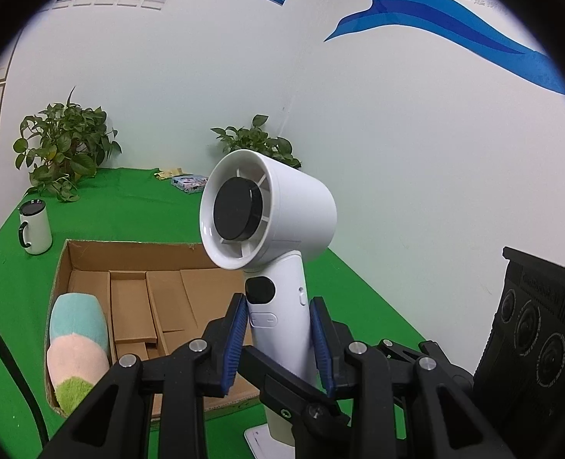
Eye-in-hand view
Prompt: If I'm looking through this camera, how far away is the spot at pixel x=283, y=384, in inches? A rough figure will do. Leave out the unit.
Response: 3

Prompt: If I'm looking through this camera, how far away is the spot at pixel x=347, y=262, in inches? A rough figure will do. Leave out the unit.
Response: 36

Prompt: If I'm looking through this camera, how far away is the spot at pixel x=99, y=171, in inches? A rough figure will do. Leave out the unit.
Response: 35

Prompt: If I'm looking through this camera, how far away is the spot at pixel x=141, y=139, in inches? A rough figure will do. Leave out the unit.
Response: 40

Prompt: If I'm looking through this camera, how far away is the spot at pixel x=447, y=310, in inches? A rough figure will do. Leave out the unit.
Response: 22

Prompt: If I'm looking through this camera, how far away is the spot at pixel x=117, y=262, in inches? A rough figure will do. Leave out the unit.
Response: 17

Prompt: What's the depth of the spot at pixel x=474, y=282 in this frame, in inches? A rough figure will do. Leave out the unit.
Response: 20

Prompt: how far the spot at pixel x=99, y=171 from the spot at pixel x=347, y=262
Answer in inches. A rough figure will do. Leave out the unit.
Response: 49

